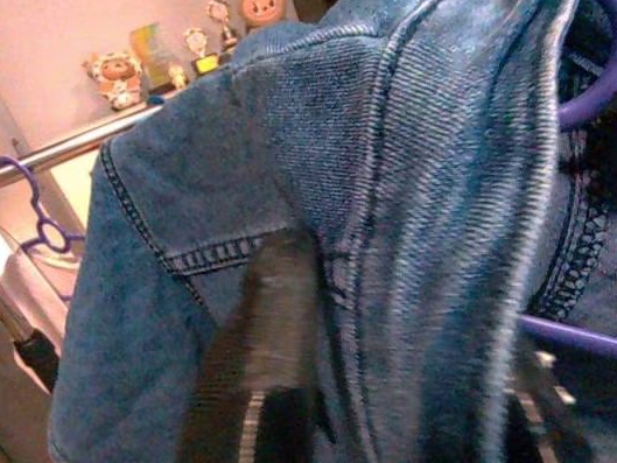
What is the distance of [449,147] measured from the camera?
0.248ft

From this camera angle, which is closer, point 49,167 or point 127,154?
point 127,154

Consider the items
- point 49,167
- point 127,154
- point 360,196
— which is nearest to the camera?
point 360,196

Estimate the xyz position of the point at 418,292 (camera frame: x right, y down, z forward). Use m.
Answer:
(0.018, 0.010, 0.078)

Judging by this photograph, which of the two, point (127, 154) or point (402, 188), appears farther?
point (127, 154)

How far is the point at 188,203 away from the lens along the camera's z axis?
13.9cm

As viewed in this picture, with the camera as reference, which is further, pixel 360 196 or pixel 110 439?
pixel 110 439

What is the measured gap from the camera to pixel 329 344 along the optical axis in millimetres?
102

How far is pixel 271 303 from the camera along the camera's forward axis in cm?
7.3

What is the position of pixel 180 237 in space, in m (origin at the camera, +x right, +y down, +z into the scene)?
(-0.039, 0.002, 0.147)

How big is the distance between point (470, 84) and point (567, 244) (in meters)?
0.076

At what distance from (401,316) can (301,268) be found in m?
0.019

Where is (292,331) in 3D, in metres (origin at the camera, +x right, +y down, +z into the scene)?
(-0.002, 0.014, 0.068)

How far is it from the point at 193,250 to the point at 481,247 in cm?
9.7

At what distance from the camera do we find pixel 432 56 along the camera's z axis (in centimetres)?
8.3

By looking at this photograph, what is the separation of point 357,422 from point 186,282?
81mm

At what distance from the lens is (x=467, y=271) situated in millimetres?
70

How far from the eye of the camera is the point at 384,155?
0.085m

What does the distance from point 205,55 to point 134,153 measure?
1030 mm

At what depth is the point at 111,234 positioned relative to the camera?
158 mm

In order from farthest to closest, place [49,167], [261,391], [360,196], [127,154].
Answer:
1. [49,167]
2. [127,154]
3. [360,196]
4. [261,391]

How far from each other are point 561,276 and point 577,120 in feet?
0.146

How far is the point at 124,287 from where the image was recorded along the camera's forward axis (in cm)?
16.4
